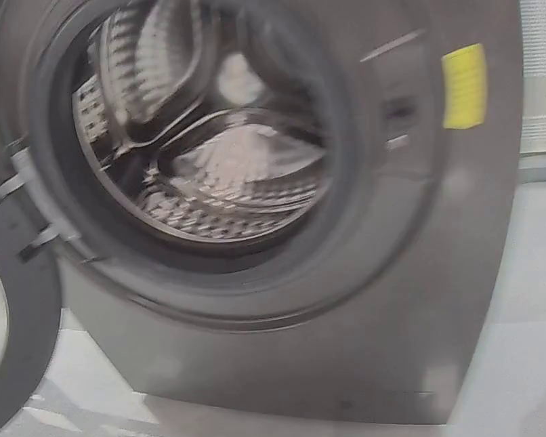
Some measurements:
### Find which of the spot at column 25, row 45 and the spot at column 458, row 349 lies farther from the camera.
The spot at column 458, row 349

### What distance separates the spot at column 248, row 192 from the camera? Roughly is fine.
Approx. 0.60 metres

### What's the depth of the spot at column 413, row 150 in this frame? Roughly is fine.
Approx. 0.28 metres

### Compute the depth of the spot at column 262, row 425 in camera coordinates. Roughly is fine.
Approx. 0.54 metres

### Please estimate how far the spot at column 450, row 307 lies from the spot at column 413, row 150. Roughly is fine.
Approx. 0.17 metres

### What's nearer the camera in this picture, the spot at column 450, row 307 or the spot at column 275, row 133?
The spot at column 450, row 307

